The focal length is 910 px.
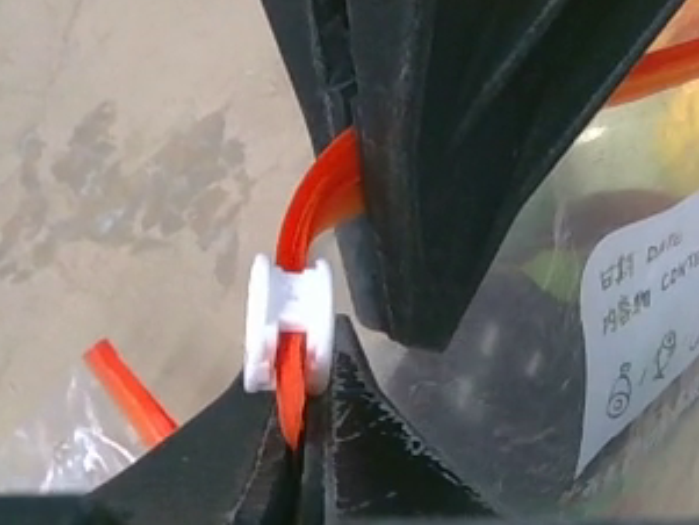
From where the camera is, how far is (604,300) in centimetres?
19.7

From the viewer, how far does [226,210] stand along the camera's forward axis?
49.9cm

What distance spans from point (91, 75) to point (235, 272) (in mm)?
198

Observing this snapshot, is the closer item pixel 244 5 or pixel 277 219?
pixel 277 219

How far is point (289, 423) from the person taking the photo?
0.101m

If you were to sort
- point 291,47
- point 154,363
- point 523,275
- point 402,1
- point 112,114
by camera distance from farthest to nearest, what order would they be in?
point 112,114, point 154,363, point 523,275, point 291,47, point 402,1

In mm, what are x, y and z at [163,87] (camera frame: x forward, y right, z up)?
(556, -115, 109)

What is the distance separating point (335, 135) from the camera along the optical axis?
13.2cm

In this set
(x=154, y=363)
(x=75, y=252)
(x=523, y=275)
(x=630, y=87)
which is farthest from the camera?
(x=75, y=252)

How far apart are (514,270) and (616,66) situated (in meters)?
0.058

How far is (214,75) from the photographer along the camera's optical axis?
0.546 meters

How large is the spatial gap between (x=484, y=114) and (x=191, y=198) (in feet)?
1.289

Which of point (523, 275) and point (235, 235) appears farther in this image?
point (235, 235)

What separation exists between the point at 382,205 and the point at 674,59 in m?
0.071

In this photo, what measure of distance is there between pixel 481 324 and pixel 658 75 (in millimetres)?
61

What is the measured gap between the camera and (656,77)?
0.550 ft

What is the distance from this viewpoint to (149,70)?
56.8 cm

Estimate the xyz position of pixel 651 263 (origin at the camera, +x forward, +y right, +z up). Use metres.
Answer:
(0.205, 0.069, 0.000)

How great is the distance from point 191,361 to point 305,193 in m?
0.350

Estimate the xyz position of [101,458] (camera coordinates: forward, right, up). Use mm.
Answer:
(450, -121, -95)

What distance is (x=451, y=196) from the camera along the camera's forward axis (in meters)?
0.136

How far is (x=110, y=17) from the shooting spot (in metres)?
0.603

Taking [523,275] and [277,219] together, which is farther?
[277,219]
